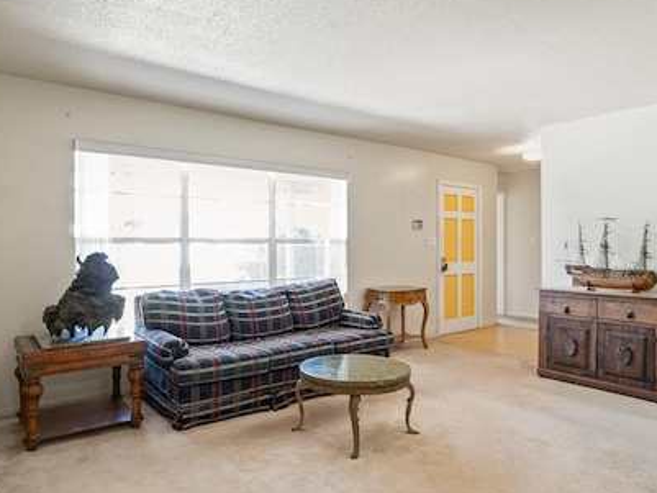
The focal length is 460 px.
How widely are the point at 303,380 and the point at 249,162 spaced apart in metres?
2.38

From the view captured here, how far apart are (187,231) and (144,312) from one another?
2.84 ft

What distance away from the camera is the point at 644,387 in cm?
389

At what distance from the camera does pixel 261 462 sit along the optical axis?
259cm

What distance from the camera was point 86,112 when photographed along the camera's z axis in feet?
11.5

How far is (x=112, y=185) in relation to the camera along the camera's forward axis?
3.67m

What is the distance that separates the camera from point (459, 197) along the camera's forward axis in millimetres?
6752

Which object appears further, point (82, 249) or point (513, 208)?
point (513, 208)

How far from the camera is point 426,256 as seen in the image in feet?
20.4

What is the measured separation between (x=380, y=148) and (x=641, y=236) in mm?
2813

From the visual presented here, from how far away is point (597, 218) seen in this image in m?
4.87

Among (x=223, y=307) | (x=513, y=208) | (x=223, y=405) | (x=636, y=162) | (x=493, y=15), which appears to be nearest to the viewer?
(x=493, y=15)

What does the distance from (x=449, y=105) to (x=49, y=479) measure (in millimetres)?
4056

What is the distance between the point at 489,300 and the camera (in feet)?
23.6

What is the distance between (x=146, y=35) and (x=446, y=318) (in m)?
5.18

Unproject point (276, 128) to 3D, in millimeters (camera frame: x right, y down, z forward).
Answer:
(-565, -1232, 4748)

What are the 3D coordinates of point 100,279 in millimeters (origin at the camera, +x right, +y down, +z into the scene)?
(-1570, 224, 3025)

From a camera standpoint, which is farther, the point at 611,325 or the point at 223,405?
the point at 611,325

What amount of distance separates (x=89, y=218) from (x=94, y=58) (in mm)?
1232

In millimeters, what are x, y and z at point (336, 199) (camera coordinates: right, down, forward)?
(72, -551, 5325)

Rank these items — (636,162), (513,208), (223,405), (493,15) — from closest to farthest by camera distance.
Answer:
(493,15) → (223,405) → (636,162) → (513,208)

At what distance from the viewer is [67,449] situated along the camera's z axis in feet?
8.77

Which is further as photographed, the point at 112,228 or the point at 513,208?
the point at 513,208
